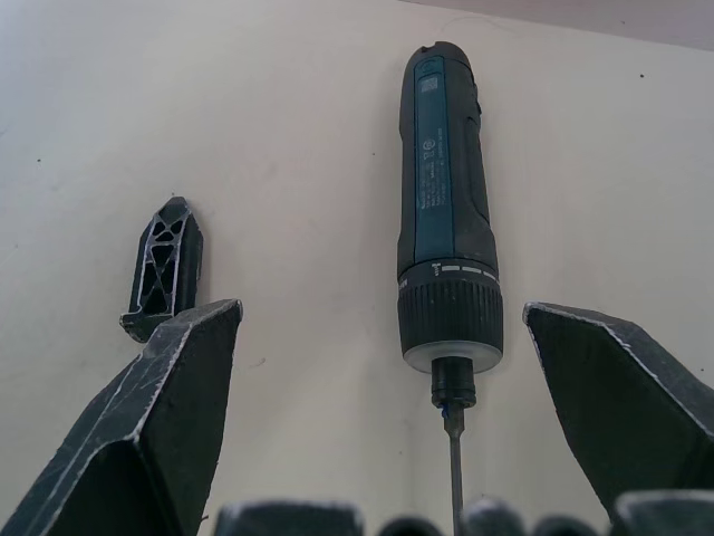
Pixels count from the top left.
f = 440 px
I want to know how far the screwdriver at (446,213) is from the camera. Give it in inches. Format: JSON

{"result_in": 6.5}

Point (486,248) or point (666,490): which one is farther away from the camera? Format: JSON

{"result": "point (486,248)"}

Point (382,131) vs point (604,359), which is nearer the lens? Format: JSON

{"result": "point (604,359)"}

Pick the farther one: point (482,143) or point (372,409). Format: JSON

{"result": "point (482,143)"}

